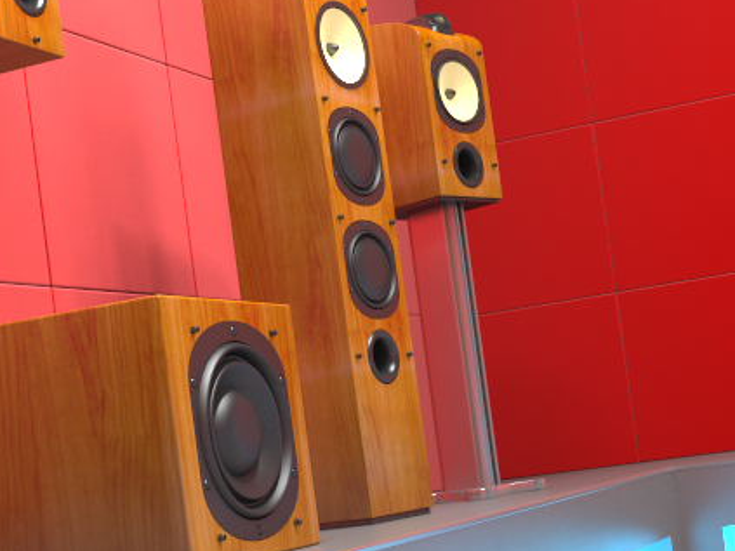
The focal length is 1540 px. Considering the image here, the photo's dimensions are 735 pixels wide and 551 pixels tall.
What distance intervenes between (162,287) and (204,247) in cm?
21

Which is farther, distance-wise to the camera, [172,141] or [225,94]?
[172,141]

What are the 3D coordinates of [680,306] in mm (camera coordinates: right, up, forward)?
(895, -88, 4365)

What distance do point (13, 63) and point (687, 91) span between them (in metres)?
2.34

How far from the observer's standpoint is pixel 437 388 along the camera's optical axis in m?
3.36

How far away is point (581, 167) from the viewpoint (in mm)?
4512

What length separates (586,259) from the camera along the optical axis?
177 inches

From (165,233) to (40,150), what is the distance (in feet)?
1.34

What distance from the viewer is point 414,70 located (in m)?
3.30

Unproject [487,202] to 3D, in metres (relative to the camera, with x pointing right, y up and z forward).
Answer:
(0.26, 0.16, 3.38)

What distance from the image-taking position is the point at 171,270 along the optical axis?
10.6 feet

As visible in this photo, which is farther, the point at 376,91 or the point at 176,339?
the point at 376,91

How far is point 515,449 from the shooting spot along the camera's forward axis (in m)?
4.55

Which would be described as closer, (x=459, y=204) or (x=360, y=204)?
(x=360, y=204)

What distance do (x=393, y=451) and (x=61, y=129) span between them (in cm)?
87

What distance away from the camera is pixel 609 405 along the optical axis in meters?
4.44

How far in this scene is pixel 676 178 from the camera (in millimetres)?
4391

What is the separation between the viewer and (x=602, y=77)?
4.50 metres

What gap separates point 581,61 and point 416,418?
77.4 inches

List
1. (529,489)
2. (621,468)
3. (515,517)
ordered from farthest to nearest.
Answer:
(621,468) > (529,489) > (515,517)

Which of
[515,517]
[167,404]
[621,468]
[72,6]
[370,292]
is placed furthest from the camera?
[621,468]

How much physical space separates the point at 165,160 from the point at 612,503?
1165 mm

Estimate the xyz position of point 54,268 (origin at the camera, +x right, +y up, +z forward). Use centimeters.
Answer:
(-56, 1, 286)
